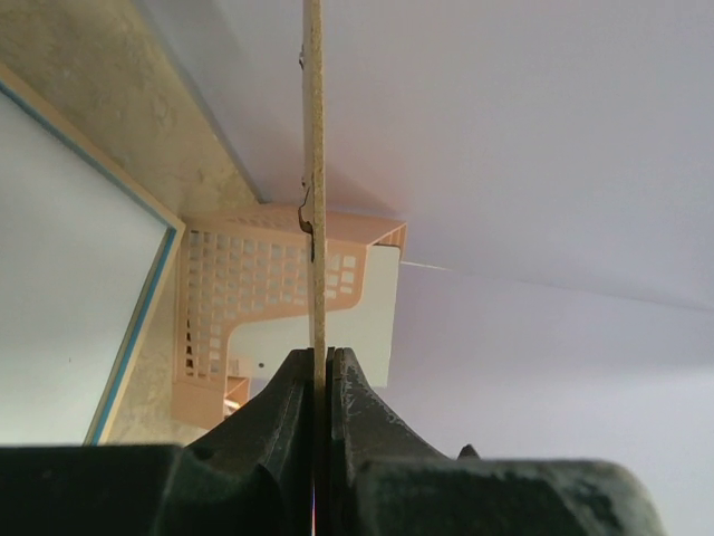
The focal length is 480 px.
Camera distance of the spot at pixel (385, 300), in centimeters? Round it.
69
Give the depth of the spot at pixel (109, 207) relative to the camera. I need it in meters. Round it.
0.54
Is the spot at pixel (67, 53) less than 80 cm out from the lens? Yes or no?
yes
